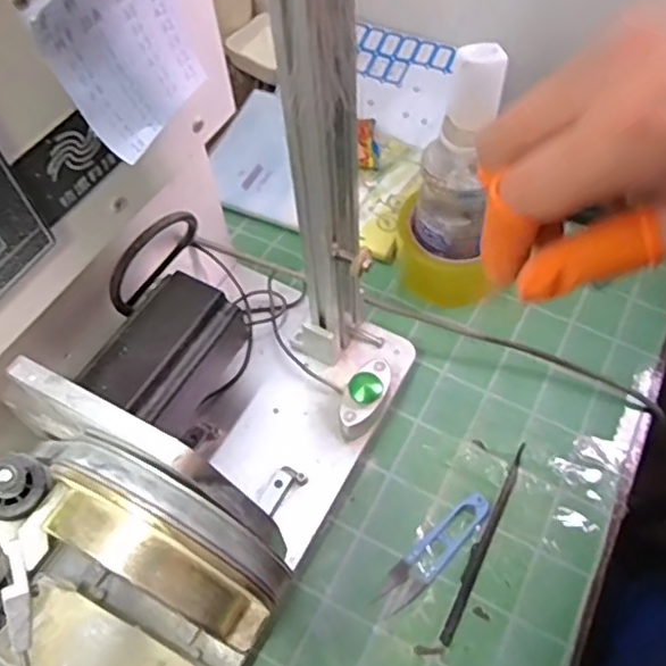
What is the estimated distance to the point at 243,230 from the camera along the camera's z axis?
0.607m

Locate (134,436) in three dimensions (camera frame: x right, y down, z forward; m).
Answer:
(-0.081, 0.043, 0.276)

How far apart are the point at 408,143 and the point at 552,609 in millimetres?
441

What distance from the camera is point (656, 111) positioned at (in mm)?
181

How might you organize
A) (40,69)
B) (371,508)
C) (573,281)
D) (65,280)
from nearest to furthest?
(573,281) < (40,69) < (65,280) < (371,508)

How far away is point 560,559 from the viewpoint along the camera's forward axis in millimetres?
439

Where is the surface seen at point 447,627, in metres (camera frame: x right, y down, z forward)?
(0.074, 0.190, 0.416)

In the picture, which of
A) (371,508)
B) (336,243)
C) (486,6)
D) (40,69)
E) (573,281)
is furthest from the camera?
(486,6)

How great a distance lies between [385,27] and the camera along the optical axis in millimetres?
674

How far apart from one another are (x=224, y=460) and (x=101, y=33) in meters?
0.285

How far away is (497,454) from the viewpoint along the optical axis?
0.481 m

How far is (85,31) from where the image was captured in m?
0.283

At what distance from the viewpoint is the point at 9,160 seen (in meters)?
0.272

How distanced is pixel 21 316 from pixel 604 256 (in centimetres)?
26.1

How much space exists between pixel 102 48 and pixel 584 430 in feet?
1.331

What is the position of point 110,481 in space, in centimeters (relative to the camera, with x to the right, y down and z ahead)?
(-8.9, 6.0, 27.2)

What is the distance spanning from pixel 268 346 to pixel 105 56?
0.265 metres

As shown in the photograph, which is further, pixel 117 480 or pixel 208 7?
pixel 208 7

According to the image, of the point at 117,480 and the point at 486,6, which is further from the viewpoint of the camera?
the point at 486,6

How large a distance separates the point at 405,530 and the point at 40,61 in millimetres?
351

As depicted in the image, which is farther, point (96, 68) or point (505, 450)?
point (505, 450)

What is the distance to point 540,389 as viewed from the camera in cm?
51.0

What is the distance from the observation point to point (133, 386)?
0.390m
